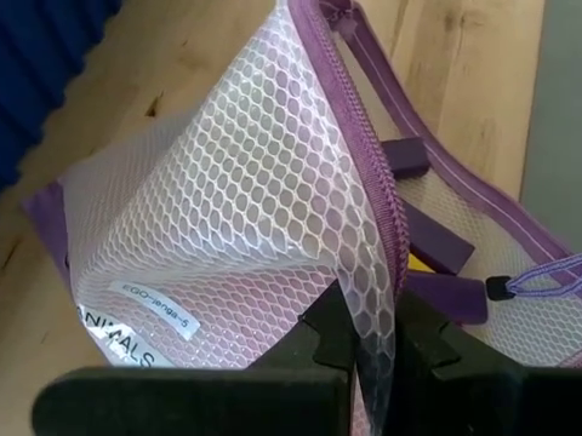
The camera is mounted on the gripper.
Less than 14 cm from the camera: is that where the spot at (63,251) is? no
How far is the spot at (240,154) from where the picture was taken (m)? approximately 0.115 m
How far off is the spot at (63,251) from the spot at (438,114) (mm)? approximately 266 mm
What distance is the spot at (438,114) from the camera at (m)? approximately 0.277 m
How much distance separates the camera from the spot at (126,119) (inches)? approximately 11.6 in
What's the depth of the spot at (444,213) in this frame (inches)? approximately 9.7 in
